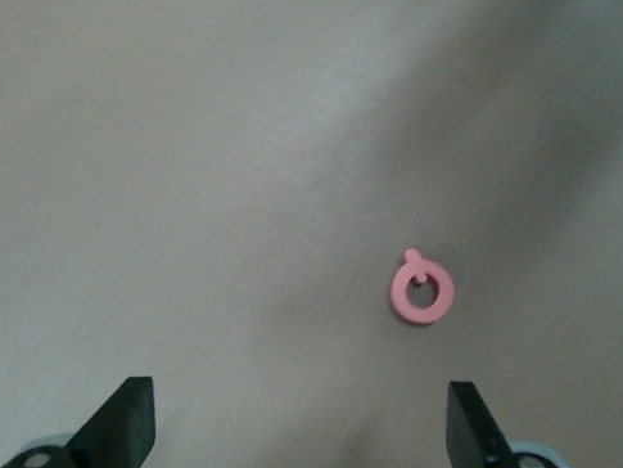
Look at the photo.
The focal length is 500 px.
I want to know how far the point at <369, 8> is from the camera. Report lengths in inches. roughly 11 inches
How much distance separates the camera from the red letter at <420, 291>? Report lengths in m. roughly 0.26 metres
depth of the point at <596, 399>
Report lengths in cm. roughly 26 centimetres
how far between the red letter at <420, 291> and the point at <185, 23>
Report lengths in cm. roughly 20 centimetres
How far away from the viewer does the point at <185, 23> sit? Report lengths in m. roughly 0.27 metres
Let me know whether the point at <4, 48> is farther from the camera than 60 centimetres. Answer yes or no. no
